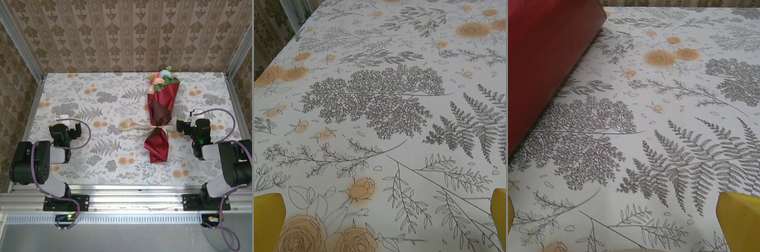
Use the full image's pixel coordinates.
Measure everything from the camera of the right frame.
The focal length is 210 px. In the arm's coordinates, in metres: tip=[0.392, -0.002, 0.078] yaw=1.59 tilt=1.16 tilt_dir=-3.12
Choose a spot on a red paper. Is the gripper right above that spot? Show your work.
Red paper: pixel (511, 78)
Where the gripper would land: (615, 237)
Offset right in the picture ~ -0.073 m
Offset up in the picture ~ 0.089 m
Picture right, in the arm's axes = (cos(yaw), sin(yaw)) = (cos(1.59), sin(1.59)) = (-0.019, 1.000)
Picture up, in the arm's axes = (-sin(yaw), cos(yaw)) = (-1.000, -0.019)
Move = offset right * picture right + offset up * picture up = -0.073 * (-0.019, 1.000) + 0.089 * (-1.000, -0.019) = (-0.088, -0.075) m
Target = tip + move = (0.392, -0.002) + (-0.088, -0.075) = (0.304, -0.077) m
Distance to move = sqrt((-0.088)**2 + (-0.075)**2) = 0.116 m
Lined up (within 0.02 m)? 0.116 >= 0.02, so no
